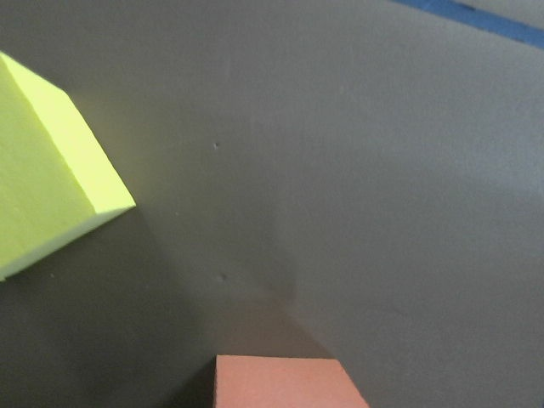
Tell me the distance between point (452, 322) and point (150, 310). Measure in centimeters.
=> roughly 15.5 cm
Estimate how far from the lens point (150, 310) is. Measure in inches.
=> Its depth is about 7.4 in.
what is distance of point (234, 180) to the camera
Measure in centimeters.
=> Close to 19.0 cm.
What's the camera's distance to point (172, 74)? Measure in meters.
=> It's 0.184 m away.
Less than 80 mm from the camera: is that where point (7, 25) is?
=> no
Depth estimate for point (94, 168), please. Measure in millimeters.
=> Point (94, 168) sits about 151 mm away.
